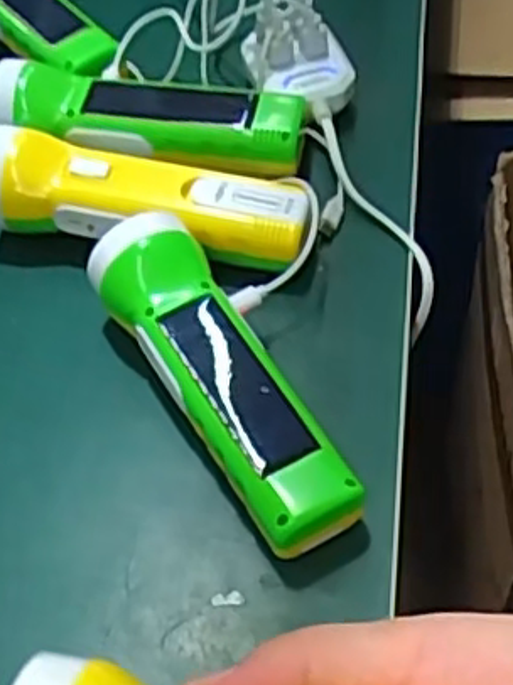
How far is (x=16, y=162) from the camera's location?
0.491 meters

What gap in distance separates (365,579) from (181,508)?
84mm

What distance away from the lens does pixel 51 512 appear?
41.2 cm

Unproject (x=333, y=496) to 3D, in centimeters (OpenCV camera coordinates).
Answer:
(2.9, 6.0, 37.3)

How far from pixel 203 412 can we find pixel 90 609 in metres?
0.092

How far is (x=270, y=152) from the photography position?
19.83 inches

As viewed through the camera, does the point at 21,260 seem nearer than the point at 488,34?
Yes

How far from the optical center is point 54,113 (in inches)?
20.65

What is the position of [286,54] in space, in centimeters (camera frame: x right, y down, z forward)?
(1.6, -15.8, 54.5)

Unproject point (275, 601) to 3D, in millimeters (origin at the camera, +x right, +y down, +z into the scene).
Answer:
(8, 103, 381)

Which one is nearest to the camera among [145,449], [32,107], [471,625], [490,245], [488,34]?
[471,625]

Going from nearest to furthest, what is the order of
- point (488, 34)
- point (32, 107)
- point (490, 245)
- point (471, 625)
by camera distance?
1. point (471, 625)
2. point (32, 107)
3. point (490, 245)
4. point (488, 34)

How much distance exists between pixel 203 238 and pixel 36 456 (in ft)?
0.437

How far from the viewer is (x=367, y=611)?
379 millimetres

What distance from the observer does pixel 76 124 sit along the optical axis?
1.686 feet

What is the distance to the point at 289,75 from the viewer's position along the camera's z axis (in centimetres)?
54.2

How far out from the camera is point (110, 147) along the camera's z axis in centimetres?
50.9

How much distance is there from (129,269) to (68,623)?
157 millimetres

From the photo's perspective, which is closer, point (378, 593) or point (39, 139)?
point (378, 593)

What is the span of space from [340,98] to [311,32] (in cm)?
4.2

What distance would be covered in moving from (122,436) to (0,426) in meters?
0.058

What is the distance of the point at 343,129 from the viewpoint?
0.553 meters

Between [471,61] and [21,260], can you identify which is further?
[471,61]
